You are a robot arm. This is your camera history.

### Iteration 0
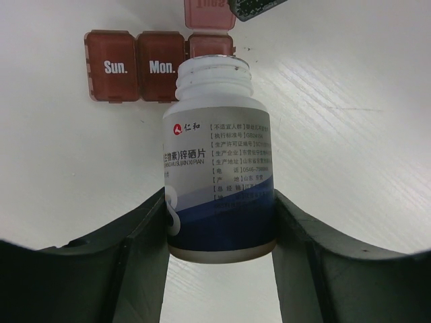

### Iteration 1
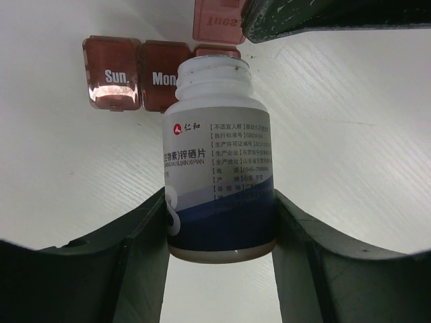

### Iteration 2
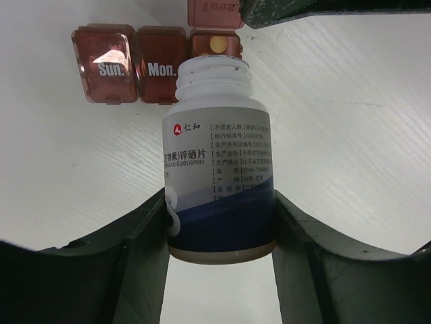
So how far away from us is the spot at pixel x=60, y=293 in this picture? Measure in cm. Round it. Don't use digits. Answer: five centimetres
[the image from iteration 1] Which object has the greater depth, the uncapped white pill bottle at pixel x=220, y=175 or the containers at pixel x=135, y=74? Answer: the containers
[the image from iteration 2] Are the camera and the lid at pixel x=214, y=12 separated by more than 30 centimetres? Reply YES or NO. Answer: NO
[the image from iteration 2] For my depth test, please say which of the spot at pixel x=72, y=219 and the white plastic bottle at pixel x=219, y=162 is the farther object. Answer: the spot at pixel x=72, y=219
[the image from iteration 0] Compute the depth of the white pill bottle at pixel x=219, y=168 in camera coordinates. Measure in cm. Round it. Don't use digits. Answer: ten centimetres
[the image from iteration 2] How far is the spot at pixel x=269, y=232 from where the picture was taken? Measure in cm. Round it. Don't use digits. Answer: eleven centimetres
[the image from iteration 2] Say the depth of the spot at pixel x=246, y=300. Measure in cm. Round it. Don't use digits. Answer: twenty-eight centimetres
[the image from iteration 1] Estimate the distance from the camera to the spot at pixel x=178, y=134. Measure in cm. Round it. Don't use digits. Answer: eleven centimetres
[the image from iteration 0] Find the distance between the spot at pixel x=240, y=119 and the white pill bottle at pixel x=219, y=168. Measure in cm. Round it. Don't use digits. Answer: two centimetres
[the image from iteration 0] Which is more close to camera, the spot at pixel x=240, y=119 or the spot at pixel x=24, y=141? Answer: the spot at pixel x=240, y=119
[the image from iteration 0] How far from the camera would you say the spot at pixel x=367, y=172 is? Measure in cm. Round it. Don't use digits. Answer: twenty centimetres
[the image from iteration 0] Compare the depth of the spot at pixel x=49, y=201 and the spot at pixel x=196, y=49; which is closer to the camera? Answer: the spot at pixel x=196, y=49
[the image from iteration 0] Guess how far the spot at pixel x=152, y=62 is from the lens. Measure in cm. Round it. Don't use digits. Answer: fifteen centimetres
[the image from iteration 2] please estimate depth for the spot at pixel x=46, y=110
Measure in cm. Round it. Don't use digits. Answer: seventeen centimetres
